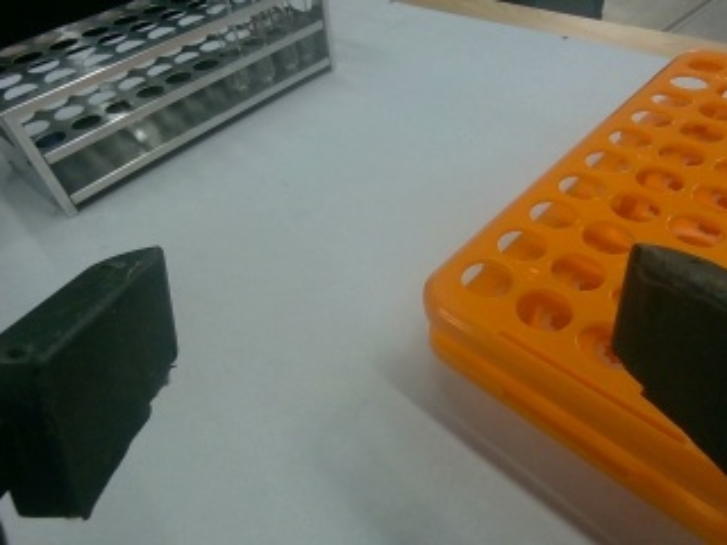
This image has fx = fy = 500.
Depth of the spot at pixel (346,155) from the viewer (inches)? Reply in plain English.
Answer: The spot at pixel (346,155) has a depth from the camera of 12.9 in.
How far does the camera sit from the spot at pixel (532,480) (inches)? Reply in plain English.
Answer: The camera is separated from the spot at pixel (532,480) by 6.8 in.
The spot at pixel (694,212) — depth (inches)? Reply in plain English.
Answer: The spot at pixel (694,212) appears at a camera distance of 7.4 in.
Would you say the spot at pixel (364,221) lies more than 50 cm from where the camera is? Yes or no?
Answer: no
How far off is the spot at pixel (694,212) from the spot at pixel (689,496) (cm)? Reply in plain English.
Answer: Taking depth into account, the spot at pixel (689,496) and the spot at pixel (694,212) are 10.4 cm apart.
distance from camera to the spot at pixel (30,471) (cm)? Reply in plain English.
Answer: The spot at pixel (30,471) is at a depth of 6.1 cm.
